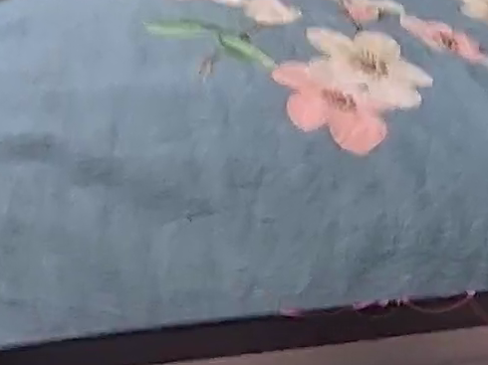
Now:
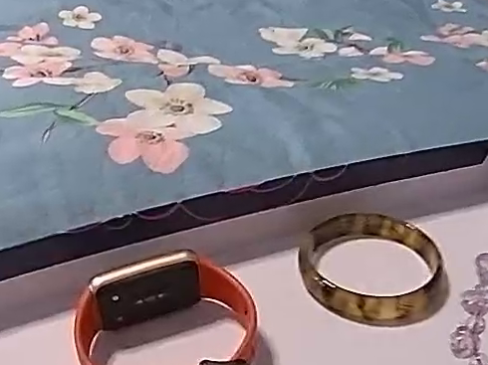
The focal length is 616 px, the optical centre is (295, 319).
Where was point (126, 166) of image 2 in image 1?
[309, 134]
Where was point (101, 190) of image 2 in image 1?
[274, 157]
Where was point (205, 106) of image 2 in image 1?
[402, 71]
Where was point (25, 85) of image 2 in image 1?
out of view
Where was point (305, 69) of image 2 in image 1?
out of view
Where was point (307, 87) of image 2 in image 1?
out of view
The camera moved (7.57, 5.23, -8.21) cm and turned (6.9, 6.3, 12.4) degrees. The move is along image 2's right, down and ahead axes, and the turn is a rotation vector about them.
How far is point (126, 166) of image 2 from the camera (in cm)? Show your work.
Same point in image 1: (309, 134)
Lens distortion: too large to triangulate
Depth ~ 42.7 cm
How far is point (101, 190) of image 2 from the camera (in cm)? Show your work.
Same point in image 1: (274, 157)
Lens distortion: too large to triangulate
Depth ~ 41.2 cm
